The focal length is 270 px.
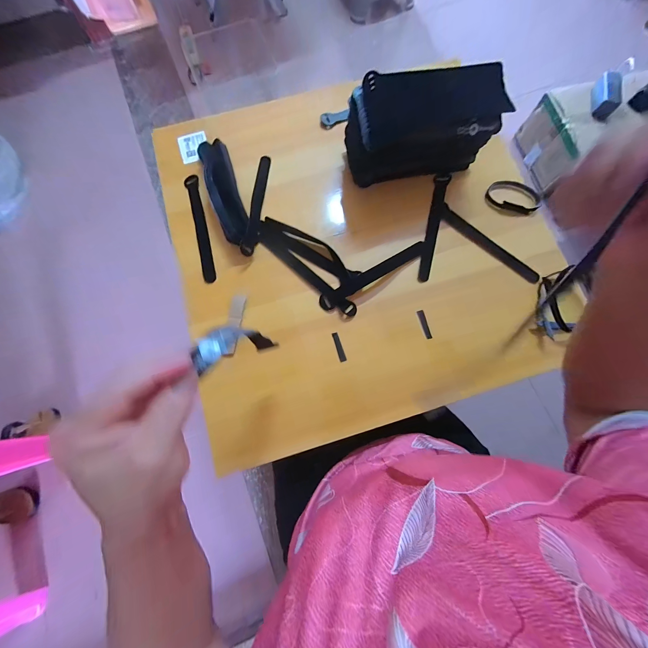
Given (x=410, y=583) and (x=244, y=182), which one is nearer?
(x=410, y=583)

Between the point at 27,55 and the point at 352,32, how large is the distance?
1.402 m

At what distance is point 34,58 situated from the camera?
1173 mm

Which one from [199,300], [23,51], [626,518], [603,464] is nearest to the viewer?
[626,518]

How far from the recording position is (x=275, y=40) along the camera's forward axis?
3.854 ft

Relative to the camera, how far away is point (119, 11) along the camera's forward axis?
1.090 m

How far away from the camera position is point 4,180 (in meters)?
0.967

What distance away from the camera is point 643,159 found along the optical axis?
12.8cm

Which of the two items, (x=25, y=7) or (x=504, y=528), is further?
(x=25, y=7)

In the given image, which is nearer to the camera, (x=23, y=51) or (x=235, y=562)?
(x=235, y=562)

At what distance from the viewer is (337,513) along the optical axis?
0.262 metres

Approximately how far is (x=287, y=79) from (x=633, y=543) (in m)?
1.438

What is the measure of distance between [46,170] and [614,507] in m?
2.132

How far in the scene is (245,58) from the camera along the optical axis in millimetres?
1183

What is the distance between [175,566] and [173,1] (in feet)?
6.417

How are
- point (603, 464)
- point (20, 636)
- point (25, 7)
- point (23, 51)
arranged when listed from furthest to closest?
point (25, 7) > point (23, 51) > point (20, 636) > point (603, 464)

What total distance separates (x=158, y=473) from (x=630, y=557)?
0.955 ft

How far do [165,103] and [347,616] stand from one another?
159.8cm

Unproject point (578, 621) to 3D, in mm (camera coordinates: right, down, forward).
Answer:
(137, 160, 146)

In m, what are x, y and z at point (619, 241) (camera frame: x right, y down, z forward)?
(0.207, -0.058, 0.191)

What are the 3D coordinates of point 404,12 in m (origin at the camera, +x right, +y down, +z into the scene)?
(0.383, -1.486, 1.301)

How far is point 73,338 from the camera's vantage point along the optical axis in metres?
0.940

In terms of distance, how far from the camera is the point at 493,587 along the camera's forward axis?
0.577 ft
